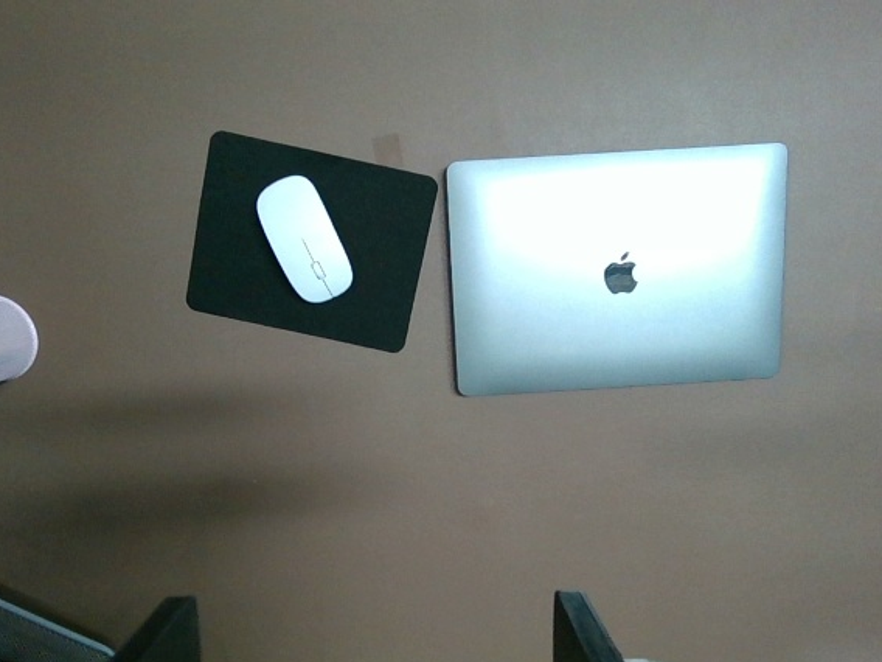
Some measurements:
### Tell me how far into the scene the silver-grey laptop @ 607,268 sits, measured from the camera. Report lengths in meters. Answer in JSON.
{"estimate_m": 0.544}

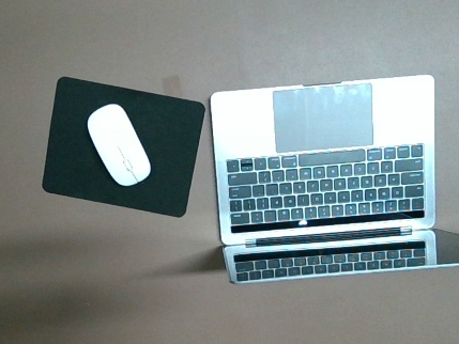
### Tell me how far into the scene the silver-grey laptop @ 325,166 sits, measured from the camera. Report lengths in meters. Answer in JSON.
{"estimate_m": 0.569}

